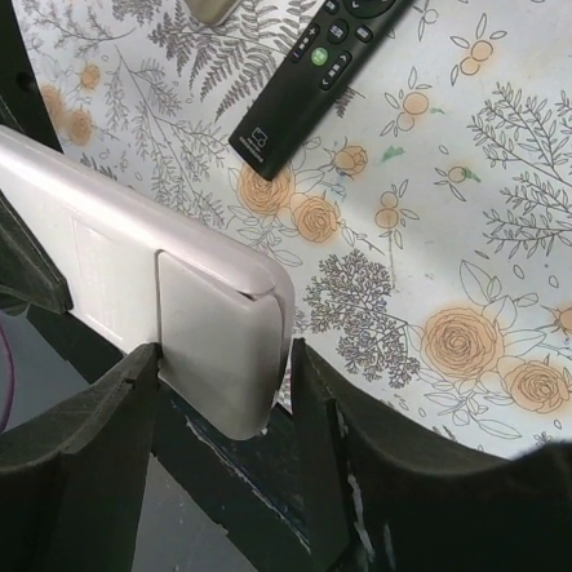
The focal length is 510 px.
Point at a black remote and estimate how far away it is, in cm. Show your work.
Position in the image: (364, 7)
Opposite edges: (300, 39), (352, 80)
Span in the image = sqrt((352 - 300)^2 + (80 - 39)^2) = 66 px
True span ≈ 3.6 cm
Distance = focal length * true span / span in the image = 510 * 3.6 / 66 = 27.8 cm
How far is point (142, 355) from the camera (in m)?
0.132
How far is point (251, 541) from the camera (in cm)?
37.4
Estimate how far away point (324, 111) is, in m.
0.284
